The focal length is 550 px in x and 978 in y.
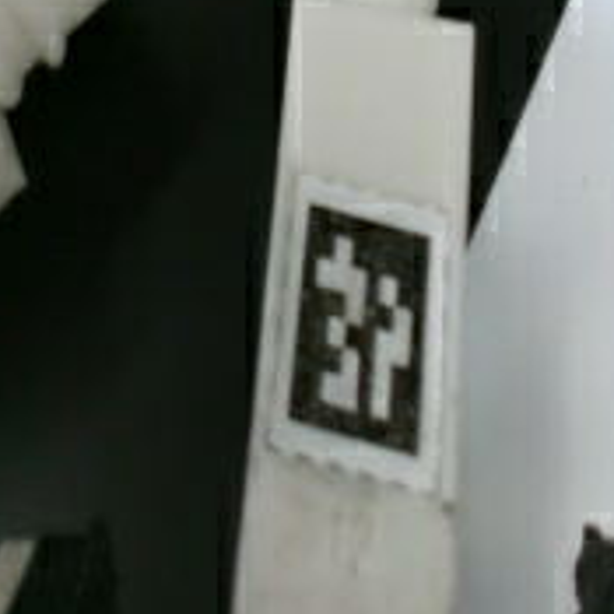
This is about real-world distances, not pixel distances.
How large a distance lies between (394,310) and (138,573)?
58 millimetres

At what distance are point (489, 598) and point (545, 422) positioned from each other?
0.024 m

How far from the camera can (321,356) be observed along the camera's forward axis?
0.084 metres

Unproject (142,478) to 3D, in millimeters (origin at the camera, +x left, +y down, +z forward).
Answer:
(32, 19, 109)

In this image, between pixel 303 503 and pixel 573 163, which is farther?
pixel 573 163

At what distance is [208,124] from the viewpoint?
12.2 cm

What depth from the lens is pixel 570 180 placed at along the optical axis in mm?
124

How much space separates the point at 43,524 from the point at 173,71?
59 mm

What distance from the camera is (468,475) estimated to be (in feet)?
0.368

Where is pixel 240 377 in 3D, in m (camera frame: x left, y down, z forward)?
(0.014, 0.008, 0.113)

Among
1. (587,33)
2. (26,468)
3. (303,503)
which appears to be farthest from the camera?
(587,33)

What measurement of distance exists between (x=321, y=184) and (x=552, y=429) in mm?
61

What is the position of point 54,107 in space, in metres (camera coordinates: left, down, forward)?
(0.055, -0.025, 0.121)

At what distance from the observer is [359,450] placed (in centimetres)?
8.1

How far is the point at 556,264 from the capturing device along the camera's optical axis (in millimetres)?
120

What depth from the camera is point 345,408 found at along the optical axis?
0.082m

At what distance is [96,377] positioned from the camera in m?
0.112

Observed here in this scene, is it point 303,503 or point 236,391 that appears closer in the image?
point 303,503

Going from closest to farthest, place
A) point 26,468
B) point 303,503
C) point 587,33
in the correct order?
point 303,503 < point 26,468 < point 587,33

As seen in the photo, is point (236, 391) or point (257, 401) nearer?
point (257, 401)

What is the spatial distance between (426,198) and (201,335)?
0.050 m

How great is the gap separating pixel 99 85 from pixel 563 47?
0.106m

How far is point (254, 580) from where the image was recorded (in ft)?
0.256
